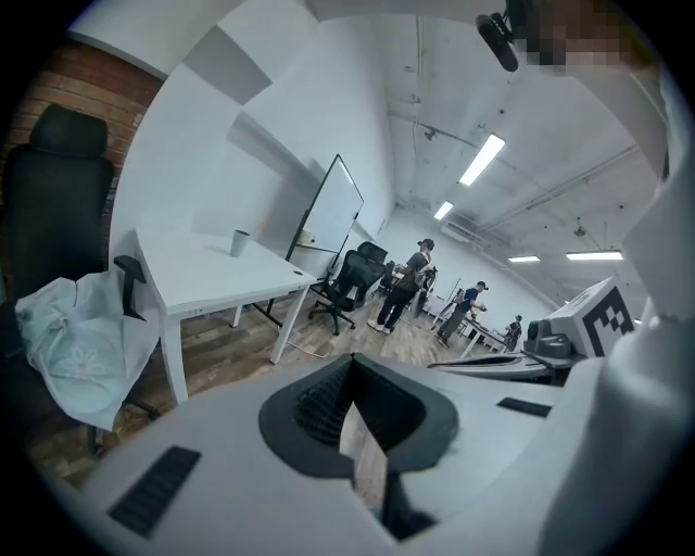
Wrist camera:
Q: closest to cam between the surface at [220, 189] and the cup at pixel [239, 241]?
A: The cup at pixel [239, 241]
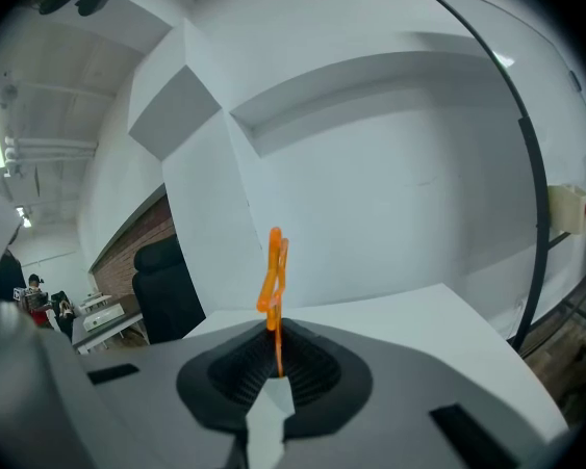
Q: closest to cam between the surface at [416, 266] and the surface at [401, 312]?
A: The surface at [401, 312]
